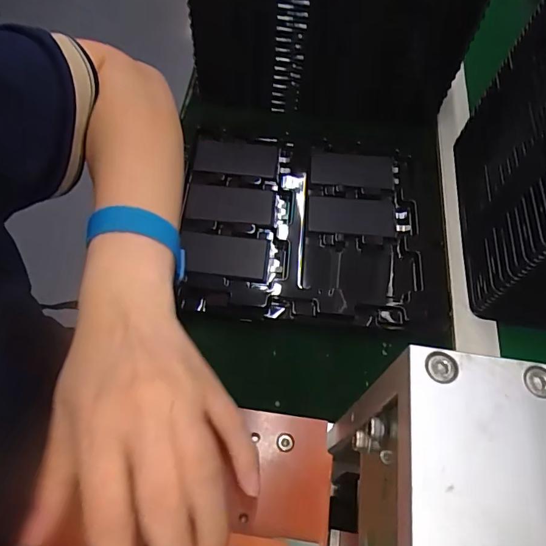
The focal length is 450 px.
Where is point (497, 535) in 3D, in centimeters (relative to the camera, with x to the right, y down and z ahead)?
(5.8, 6.8, 11.6)

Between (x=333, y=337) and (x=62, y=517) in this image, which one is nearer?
(x=62, y=517)

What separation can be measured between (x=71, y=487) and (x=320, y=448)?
0.417ft

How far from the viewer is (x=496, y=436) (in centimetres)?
12.8

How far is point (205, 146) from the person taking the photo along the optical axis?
471 mm

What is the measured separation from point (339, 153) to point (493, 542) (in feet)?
1.360

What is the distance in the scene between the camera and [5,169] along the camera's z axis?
10.16 inches

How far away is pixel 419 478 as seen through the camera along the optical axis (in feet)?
0.401

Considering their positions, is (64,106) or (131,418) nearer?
(131,418)

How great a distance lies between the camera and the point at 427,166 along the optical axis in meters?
0.476

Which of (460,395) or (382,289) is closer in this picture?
(460,395)

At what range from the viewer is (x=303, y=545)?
0.723 ft

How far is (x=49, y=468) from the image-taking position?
0.207 meters

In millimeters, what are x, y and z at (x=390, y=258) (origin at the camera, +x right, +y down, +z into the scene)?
(109, -13, 423)

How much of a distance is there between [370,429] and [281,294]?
237mm

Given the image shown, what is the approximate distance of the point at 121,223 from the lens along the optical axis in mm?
276

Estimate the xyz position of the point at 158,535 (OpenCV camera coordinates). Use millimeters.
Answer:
(-45, 104, 179)

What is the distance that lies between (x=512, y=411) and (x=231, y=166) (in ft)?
1.253

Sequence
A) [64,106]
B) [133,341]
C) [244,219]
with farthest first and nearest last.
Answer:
[244,219], [64,106], [133,341]

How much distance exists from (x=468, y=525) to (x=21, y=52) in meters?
0.339

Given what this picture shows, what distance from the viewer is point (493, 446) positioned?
0.126 m

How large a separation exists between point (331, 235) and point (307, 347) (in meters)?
0.109

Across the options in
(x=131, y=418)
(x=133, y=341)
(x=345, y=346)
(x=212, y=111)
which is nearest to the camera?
(x=131, y=418)
